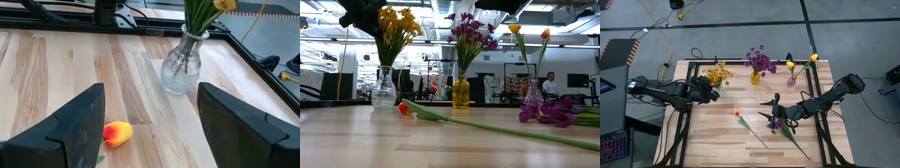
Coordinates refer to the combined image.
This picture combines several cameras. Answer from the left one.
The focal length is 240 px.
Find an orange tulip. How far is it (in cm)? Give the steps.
Location: (117, 133)
Edges: (117, 121), (117, 146)
Apparent size = 146 - 121 = 25 px
Real size ≈ 3.5 cm
Depth = focal length · real size / apparent size = 240 · 3.5 / 25 = 33.6 cm
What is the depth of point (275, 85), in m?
0.554
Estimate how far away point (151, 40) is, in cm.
64.9
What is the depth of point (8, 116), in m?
0.367
